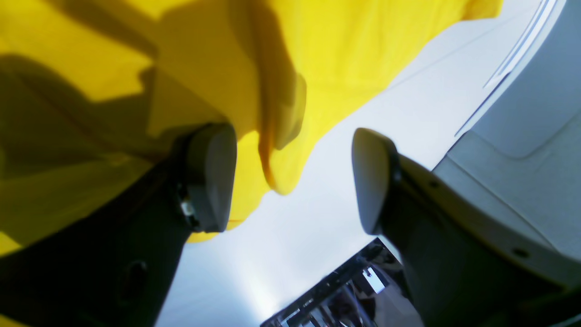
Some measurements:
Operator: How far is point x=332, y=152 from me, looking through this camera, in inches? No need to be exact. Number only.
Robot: 8
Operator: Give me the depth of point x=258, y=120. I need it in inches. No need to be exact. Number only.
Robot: 5
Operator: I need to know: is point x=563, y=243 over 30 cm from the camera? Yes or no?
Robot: Yes.
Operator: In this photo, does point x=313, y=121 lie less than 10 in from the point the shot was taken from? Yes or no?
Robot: Yes.
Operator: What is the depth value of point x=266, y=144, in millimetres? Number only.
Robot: 141
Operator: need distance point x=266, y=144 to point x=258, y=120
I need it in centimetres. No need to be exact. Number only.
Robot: 2
